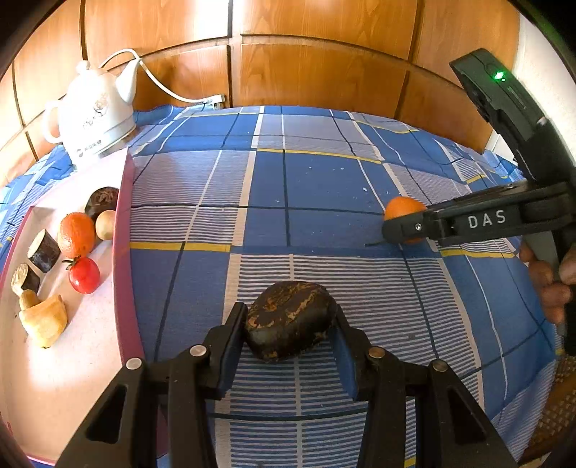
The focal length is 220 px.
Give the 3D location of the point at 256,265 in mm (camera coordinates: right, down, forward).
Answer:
(-20, 10, 148)

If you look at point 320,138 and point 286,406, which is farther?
point 320,138

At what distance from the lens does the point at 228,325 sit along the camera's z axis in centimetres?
9.2

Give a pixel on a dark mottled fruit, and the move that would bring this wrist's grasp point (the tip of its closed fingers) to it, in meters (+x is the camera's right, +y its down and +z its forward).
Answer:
[289,320], offset (0.002, -0.005, -0.038)

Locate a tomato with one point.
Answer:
(84, 275)

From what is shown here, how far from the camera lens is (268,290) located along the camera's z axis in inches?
4.42

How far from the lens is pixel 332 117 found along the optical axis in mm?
353

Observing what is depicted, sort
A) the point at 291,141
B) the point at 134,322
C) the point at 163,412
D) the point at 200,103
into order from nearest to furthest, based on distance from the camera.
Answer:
the point at 163,412
the point at 134,322
the point at 291,141
the point at 200,103

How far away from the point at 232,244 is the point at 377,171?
0.654 feet

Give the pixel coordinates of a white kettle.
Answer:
(97, 115)

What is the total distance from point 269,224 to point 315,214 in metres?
0.042

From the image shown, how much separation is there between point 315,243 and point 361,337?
91mm

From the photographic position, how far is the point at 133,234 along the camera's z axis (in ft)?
0.504

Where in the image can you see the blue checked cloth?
(306,179)

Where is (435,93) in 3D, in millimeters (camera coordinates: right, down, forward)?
(371, -393, 351)

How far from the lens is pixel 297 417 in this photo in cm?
8.8

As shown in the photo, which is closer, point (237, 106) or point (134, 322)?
point (134, 322)

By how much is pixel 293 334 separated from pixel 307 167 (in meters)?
0.196

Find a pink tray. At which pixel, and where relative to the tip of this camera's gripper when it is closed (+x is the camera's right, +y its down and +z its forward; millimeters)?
(122, 230), offset (-122, -50, 0)

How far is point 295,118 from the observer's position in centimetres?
33.7

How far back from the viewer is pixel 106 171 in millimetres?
195

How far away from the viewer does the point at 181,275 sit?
13.7cm
